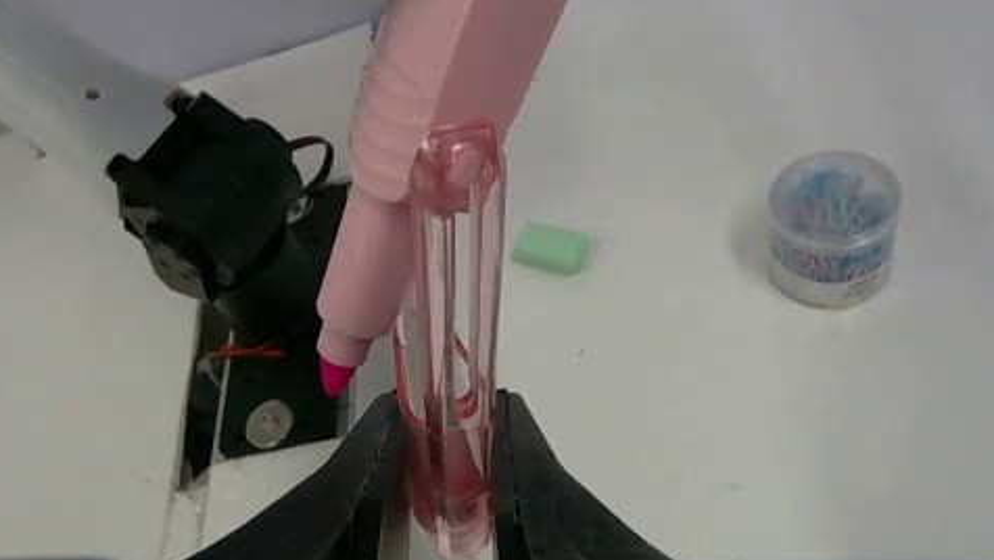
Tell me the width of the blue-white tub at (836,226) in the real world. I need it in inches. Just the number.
2.1

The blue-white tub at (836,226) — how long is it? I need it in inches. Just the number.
3.0

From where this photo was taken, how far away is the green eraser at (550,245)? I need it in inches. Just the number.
18.6

